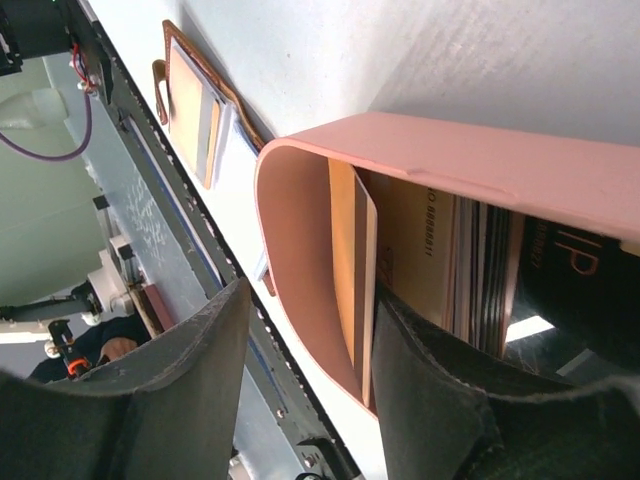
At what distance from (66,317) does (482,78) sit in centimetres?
114.3

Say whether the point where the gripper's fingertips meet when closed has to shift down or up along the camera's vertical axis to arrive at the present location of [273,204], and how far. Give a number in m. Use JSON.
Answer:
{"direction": "up", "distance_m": 0.031}

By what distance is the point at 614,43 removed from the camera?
0.302 feet

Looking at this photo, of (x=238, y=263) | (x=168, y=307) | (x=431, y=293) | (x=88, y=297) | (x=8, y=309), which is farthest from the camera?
(x=88, y=297)

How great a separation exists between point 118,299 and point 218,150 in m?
0.935

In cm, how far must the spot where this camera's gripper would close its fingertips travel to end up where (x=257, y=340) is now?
26.2

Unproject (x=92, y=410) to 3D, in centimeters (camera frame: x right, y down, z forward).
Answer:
(-2.3, 1.7, 4.2)

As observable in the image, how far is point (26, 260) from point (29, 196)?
37.3 cm

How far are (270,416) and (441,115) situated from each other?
1.320 feet

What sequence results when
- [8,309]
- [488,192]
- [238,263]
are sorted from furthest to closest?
1. [8,309]
2. [238,263]
3. [488,192]

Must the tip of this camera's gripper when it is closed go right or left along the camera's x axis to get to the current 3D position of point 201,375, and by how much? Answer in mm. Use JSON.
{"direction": "left", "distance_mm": 18}

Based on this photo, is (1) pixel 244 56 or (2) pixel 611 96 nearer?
(2) pixel 611 96

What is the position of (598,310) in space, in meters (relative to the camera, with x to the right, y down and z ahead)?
(0.067, 0.017, 0.105)

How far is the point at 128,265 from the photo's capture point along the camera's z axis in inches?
34.06

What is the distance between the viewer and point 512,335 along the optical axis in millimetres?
129

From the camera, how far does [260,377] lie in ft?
1.384

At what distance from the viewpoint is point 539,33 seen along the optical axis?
0.103 metres

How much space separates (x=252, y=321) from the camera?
1.249 ft

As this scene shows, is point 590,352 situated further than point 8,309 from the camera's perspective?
No

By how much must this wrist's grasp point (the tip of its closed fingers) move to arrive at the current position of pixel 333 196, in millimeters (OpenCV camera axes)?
(9, -32, 4)

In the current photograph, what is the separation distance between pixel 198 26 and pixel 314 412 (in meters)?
0.286

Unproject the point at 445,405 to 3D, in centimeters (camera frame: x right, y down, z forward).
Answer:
(1.9, 2.5, 6.4)

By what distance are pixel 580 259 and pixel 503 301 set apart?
1.08 inches

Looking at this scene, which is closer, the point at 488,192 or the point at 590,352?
the point at 488,192

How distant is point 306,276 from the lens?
7.32 inches

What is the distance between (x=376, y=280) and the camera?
0.137 m

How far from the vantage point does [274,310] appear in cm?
33.2
